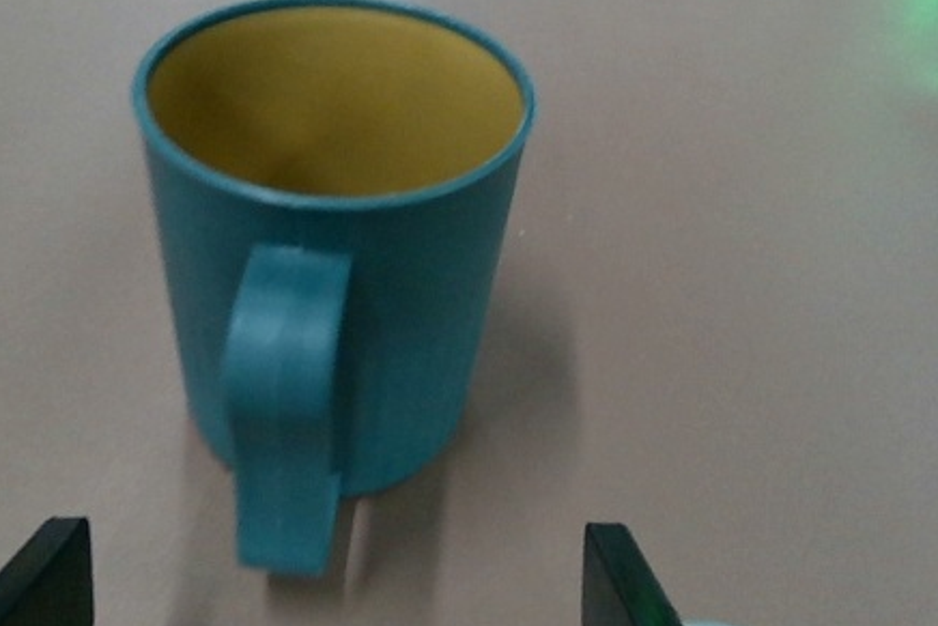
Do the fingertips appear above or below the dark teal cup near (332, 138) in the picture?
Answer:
below
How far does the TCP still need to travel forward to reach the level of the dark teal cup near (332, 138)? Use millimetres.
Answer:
59 millimetres
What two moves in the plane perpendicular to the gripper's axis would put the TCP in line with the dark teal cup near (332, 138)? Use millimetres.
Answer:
left by 6 millimetres, then up by 79 millimetres
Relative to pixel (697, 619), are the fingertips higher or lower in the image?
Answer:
higher
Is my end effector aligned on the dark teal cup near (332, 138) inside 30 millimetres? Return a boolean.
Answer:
false
